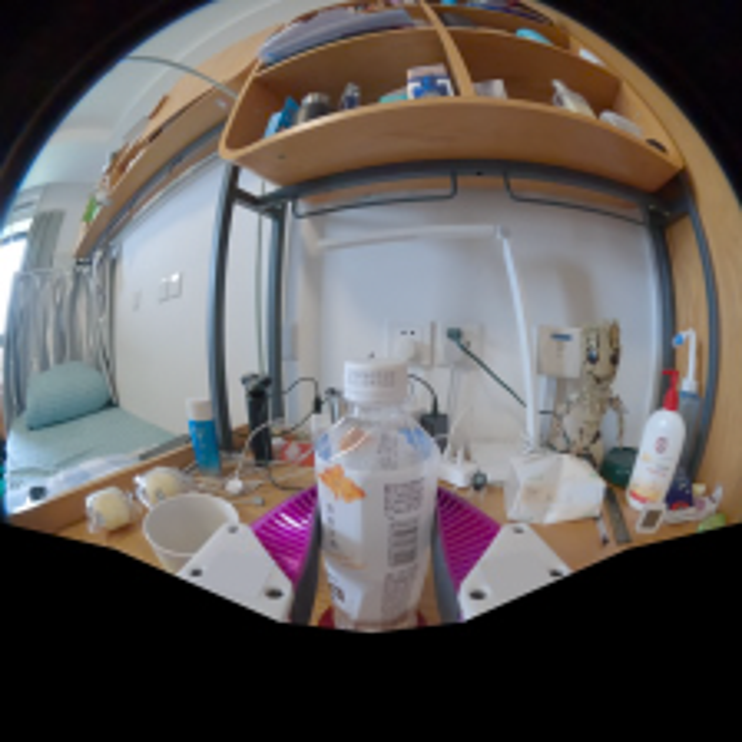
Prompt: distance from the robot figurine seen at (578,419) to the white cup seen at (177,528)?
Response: 52.4 cm

